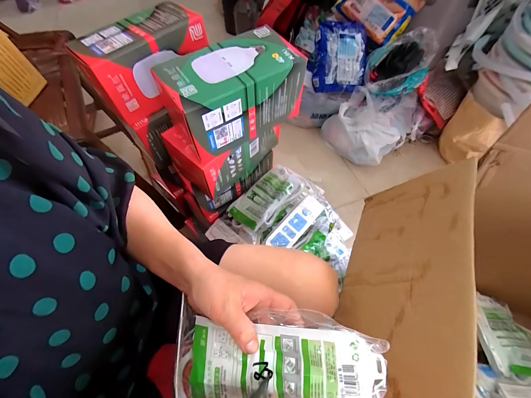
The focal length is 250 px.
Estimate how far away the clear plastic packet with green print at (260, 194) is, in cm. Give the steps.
Opposite edges: (240, 223), (296, 174)
Actual size ~ 18.5 cm
Size in pixels = sqrt((296 - 240)**2 + (223 - 174)**2) = 74 px
Distance from the camera = focal length * actual size / size in pixels = 250 * 18.5 / 74 = 62.5 cm
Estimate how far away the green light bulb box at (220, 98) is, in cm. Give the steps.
Opposite edges: (168, 113), (306, 61)
Actual size ~ 25.9 cm
Size in pixels = sqrt((306 - 168)**2 + (113 - 61)**2) = 147 px
Distance from the camera = focal length * actual size / size in pixels = 250 * 25.9 / 147 = 44.0 cm
